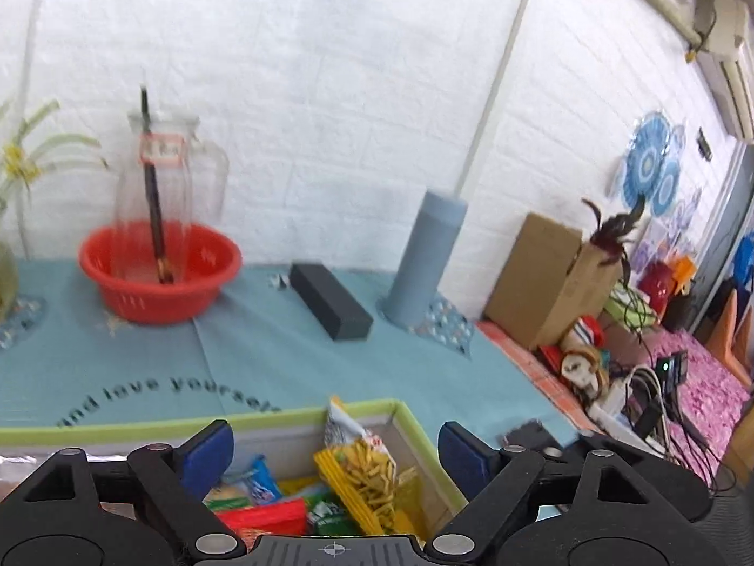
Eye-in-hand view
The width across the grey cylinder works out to 58 mm.
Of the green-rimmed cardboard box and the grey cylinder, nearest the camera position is the green-rimmed cardboard box.
